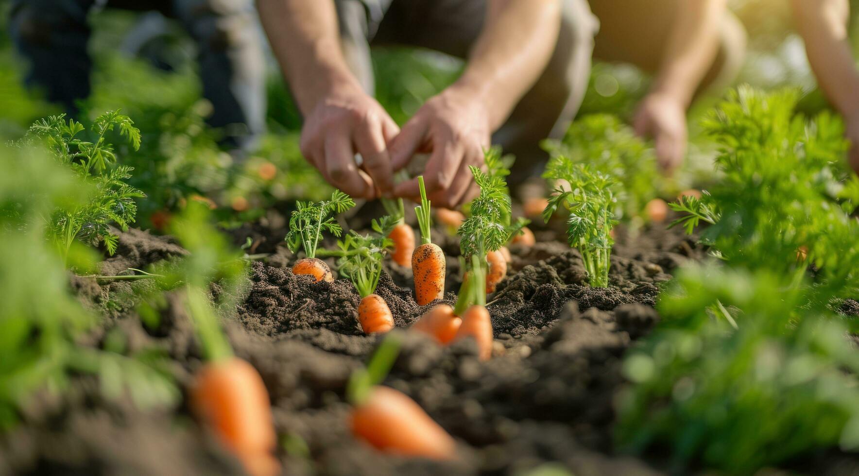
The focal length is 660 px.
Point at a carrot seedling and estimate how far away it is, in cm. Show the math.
Pixel: (586, 214)
Endpoints: (563, 156), (607, 286)
Apparent span = √((607 − 563)² + (286 − 156)²) = 137 px
Real span ≈ 11.8 cm
Distance = focal length × real span ÷ apparent span = 660 × 11.8 ÷ 137 = 56.8 cm
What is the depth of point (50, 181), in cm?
34.8
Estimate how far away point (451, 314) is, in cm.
46.7
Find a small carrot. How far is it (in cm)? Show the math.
Pixel: (427, 258)
Endpoints: (421, 175), (429, 302)
Apparent span = √((429 − 421)² + (302 − 175)²) = 127 px
Real span ≈ 11.1 cm
Distance = focal length × real span ÷ apparent span = 660 × 11.1 ÷ 127 = 57.7 cm
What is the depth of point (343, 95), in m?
0.639
